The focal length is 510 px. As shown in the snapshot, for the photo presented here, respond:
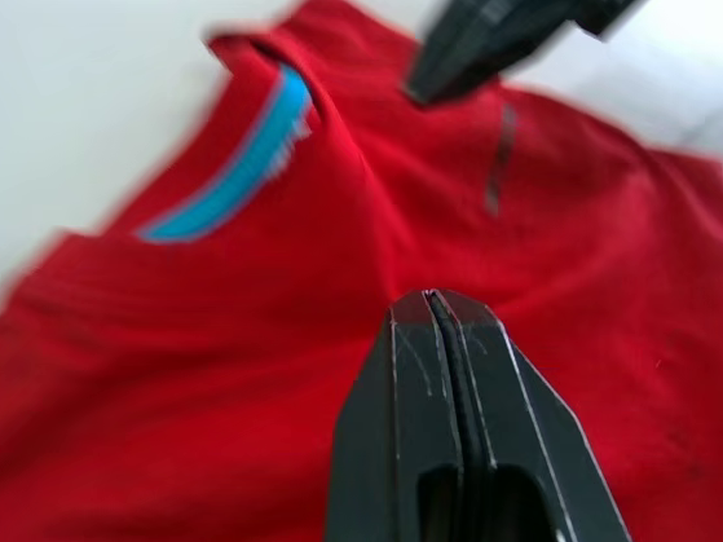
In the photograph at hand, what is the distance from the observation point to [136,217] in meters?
0.181

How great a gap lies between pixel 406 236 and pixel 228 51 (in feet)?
0.422

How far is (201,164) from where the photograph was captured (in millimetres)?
194

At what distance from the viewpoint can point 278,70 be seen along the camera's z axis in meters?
0.208

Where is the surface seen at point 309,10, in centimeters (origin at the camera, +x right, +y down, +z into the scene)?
(-2.8, -14.2, 27.5)

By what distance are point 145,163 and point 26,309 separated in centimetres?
7.1

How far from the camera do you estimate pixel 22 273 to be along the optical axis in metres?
0.162

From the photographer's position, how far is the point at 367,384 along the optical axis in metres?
0.067

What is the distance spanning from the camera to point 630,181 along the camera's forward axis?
0.758 feet

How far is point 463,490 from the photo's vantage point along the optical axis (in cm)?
5.8

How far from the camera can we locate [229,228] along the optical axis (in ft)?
0.569

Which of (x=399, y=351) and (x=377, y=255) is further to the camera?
(x=377, y=255)

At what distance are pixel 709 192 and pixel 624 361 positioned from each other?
13.1 centimetres

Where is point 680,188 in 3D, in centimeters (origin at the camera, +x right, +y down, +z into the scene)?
(15.0, -3.9, 23.2)

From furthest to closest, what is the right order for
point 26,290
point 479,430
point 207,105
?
1. point 207,105
2. point 26,290
3. point 479,430

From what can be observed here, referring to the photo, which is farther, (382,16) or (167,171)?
(382,16)

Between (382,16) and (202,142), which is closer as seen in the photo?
(202,142)

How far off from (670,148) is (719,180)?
2.8 cm

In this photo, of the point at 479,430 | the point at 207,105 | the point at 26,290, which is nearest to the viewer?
the point at 479,430

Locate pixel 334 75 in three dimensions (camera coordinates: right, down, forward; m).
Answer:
(-0.013, -0.093, 0.240)

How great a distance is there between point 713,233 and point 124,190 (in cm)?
24.5

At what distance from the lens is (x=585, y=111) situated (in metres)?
0.254

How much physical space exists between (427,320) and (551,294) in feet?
0.357
